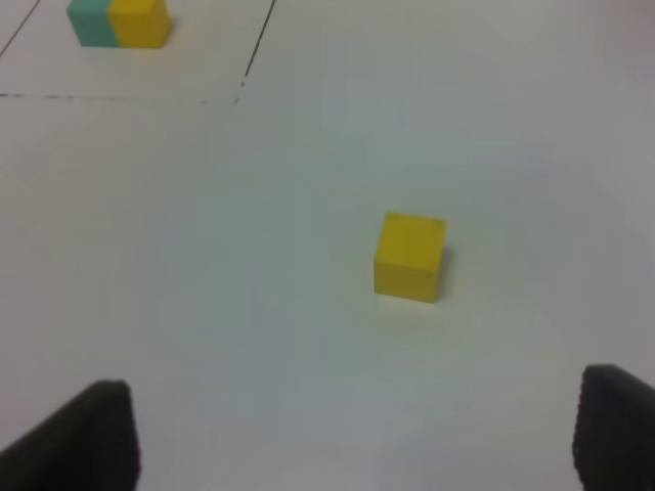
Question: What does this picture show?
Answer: It shows a pale tabletop with a few coloured blocks on it, seen from between the dark fingers of a gripper.

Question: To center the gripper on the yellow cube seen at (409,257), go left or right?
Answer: right

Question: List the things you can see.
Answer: Two yellow blocks, a green block, dark lines on a white surface, and two dark gripper fingers.

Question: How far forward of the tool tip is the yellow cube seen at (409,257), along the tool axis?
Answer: roughly 25.4 cm

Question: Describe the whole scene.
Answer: A yellow block sits by itself on a smooth, pale surface, with the dark tips of a gripper showing in the bottom corners. At the top left, a green block and another yellow block sit side by side, near some thin dark lines on the surface.

